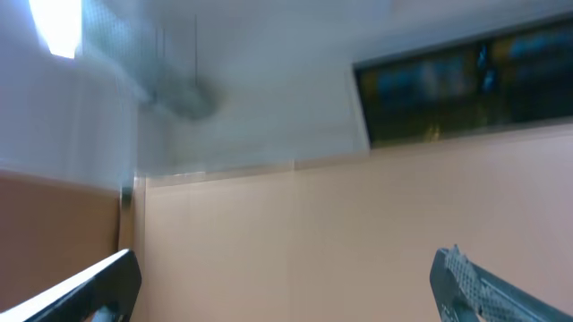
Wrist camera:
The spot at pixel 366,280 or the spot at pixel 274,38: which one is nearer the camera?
The spot at pixel 366,280.
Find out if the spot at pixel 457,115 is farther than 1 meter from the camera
Yep.
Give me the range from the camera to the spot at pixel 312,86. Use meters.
Approximately 2.83 meters.
